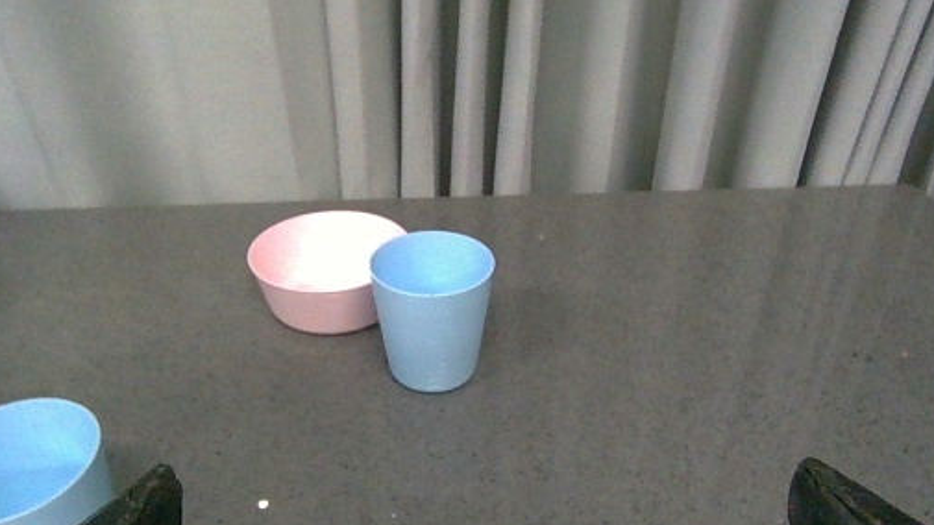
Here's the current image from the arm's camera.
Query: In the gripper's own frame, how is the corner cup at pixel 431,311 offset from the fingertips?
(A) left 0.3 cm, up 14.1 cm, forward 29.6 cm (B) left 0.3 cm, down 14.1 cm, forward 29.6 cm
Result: (B) left 0.3 cm, down 14.1 cm, forward 29.6 cm
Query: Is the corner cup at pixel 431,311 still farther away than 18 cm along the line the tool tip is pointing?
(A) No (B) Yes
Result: (B) Yes
